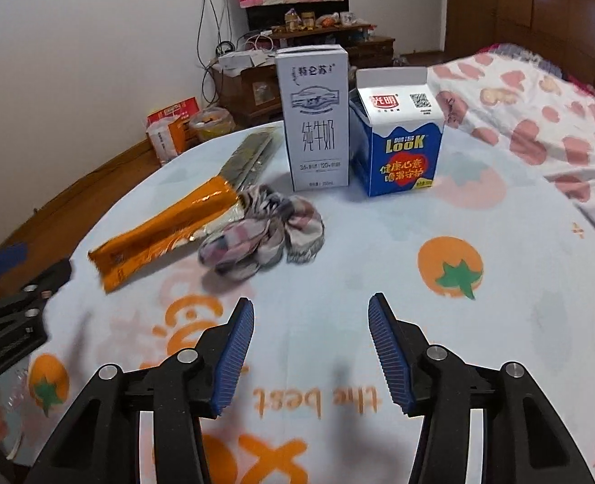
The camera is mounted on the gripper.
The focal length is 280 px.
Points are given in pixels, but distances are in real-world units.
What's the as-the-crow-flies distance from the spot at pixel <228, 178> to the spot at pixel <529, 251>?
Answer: About 29.3cm
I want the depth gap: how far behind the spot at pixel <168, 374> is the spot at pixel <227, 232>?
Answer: About 12.1cm
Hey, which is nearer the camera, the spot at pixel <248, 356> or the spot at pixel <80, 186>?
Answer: The spot at pixel <248, 356>
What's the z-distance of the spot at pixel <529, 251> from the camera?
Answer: About 17.9cm
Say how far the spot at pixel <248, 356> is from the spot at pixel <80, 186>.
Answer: About 206.1cm
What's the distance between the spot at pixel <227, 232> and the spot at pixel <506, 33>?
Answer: About 372.5cm
